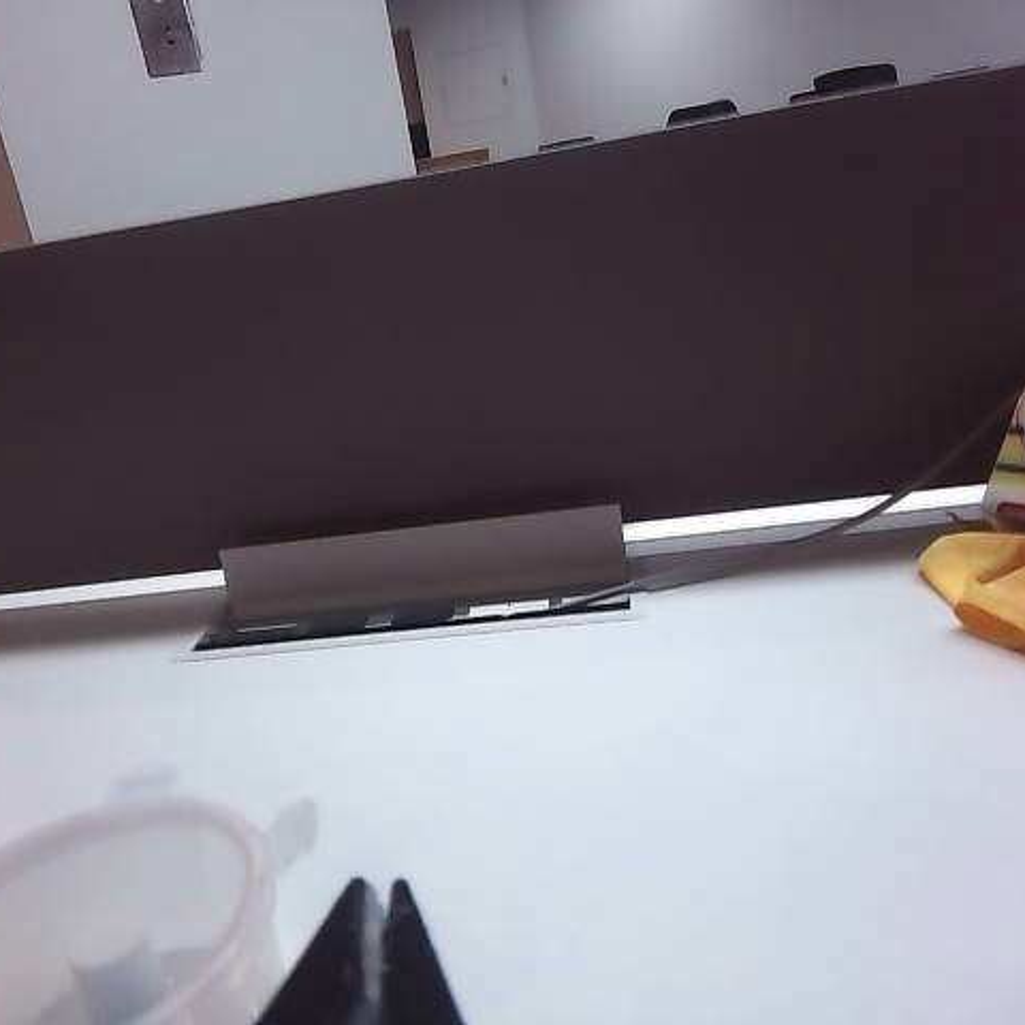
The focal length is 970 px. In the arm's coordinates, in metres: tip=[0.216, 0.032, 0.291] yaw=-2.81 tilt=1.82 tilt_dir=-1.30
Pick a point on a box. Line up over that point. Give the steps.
Box: pixel (90, 921)
Where the gripper would land: below the image
Offset right in the image ~ -0.213 m
Offset up in the image ~ 0.289 m
Image right, in the arm's axes = (cos(yaw), sin(yaw)) = (cos(-2.81), sin(-2.81)) = (-0.946, -0.326)
Image up, in the arm's axes = (-sin(yaw), cos(yaw)) = (0.326, -0.946)
Move = offset right * image right + offset up * image up = -0.213 * (-0.946, -0.326) + 0.289 * (0.326, -0.946) = (0.296, -0.204) m
Goal = tip + move = (0.216, 0.032) + (0.296, -0.204) = (0.512, -0.172) m
Distance to move = sqrt(0.296**2 + (-0.204)**2) = 0.359 m
Lined up already (within 0.02 m)? 0.359 >= 0.02, so no
